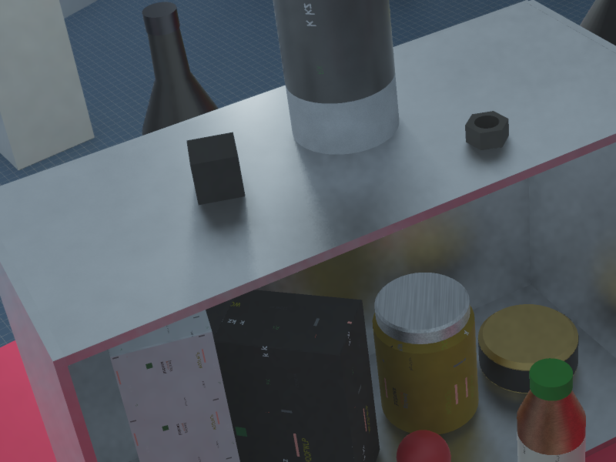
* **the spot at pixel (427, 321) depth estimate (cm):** 94.3
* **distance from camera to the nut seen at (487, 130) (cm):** 80.3
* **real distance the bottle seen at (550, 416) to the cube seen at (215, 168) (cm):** 29.6
